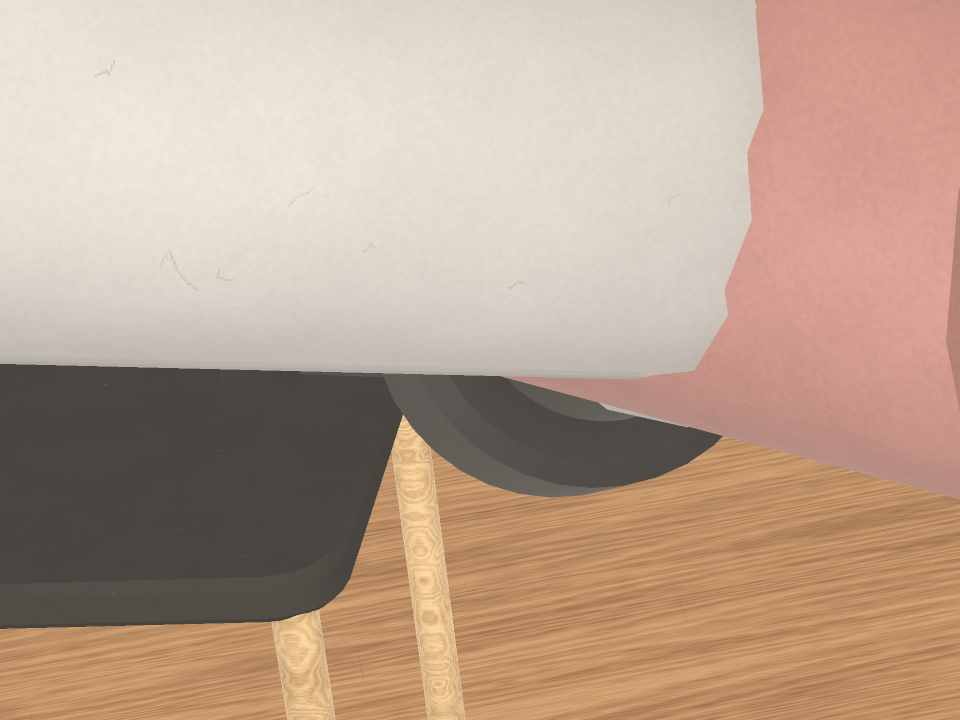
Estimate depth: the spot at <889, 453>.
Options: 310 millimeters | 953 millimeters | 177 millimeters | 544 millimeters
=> 310 millimeters
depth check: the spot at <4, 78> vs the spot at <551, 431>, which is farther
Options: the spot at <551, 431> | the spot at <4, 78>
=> the spot at <551, 431>
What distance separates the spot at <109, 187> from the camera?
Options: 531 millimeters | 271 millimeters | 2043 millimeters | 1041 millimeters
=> 271 millimeters
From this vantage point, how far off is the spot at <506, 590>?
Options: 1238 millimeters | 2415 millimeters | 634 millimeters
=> 2415 millimeters
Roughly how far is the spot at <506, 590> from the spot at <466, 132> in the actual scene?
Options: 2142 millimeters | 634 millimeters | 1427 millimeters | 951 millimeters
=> 2142 millimeters
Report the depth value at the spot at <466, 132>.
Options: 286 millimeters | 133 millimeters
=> 286 millimeters
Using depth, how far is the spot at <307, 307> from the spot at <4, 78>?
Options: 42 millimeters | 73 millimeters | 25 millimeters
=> 42 millimeters
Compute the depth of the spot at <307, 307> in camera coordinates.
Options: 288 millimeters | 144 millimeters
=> 288 millimeters
